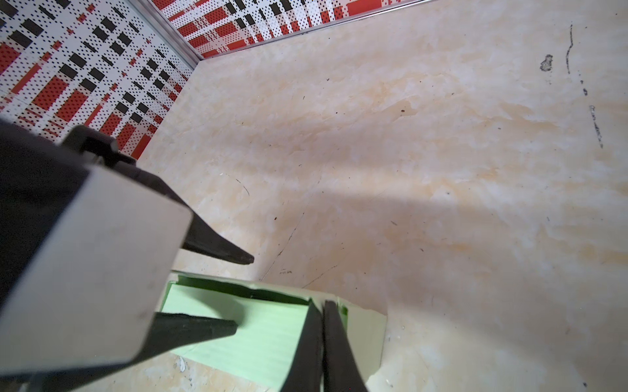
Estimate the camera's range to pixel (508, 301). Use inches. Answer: Around 6.5 in.
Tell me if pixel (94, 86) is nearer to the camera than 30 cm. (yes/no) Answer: No
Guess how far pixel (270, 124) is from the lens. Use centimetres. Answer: The depth is 37.6 cm.
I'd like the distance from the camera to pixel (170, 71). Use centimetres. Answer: I'd estimate 63.5 cm.
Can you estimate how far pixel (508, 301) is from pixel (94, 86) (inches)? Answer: The distance is about 31.6 in.
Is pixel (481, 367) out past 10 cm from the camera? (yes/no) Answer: Yes
